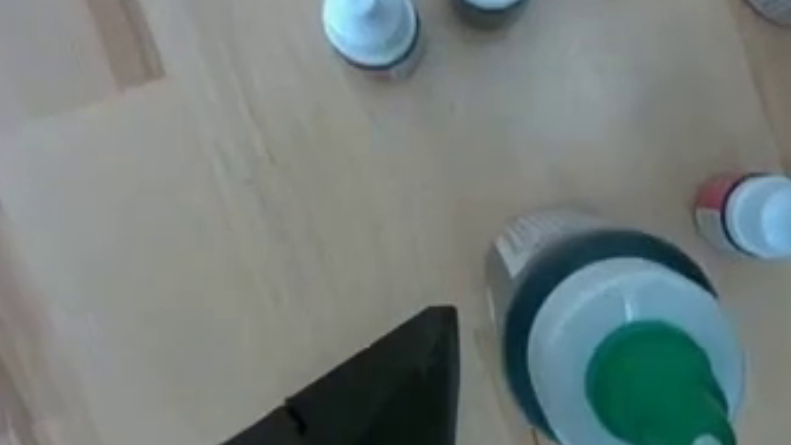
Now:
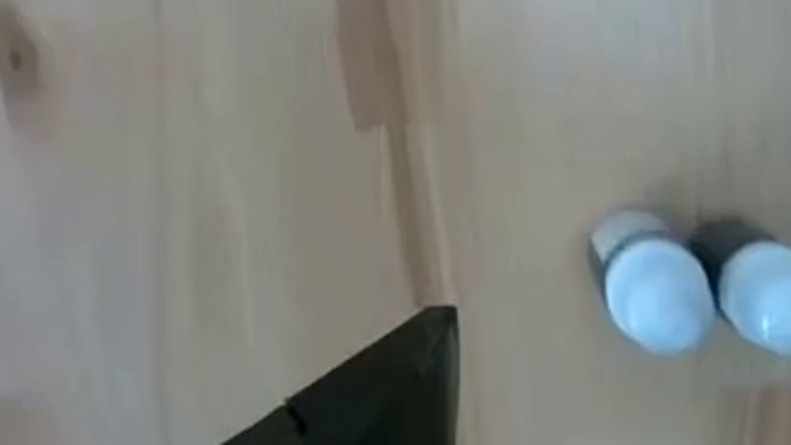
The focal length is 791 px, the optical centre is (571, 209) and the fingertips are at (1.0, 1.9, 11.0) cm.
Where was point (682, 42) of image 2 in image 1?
[255, 284]
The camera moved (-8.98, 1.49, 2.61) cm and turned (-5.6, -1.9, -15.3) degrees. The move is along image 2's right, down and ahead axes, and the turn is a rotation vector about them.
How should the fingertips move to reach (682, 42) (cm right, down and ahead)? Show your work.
Match in image 1: (255, 284)
Lens distortion: small
Corrected for the turn = (255, 284) rotated by (5.6, 1.9, 15.3) degrees = (286, 125)
Parallax in x = 286 - 682 = -396 px
Pixels from centre = 286 - 571 = -285 px
Depth = (focal length · move right - pixels from centre · move ahead) / parallax = (791 · (-8.98) - (-285) · 2.61) / (-396) = (-7103.18 - (-743.85)) / (-396) = -6359.33 / (-396) = 16.1 cm
Right of the camera = (x - centre x) · depth / focal length = (682 - 571) · 16.1 / 791 = 2.3 cm
Down from the camera = (y - centre y) · depth / focal length = (42 - 209) · 16.1 / 791 = -3.4 cm
From the fingertips = (right, down, depth) - fingertips = (2.3, -3.4, 16.1) - (1.0, 1.9, 11.0) = (1.3, -5.3, 5.1) cm
Is that point where the fingertips would close? no
